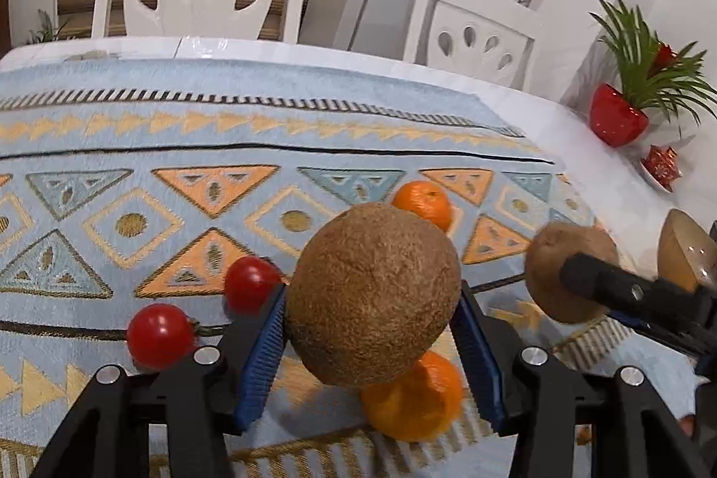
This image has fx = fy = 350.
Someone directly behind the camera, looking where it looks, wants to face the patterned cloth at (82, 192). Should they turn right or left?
Left.

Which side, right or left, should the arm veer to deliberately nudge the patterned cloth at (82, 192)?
Left.

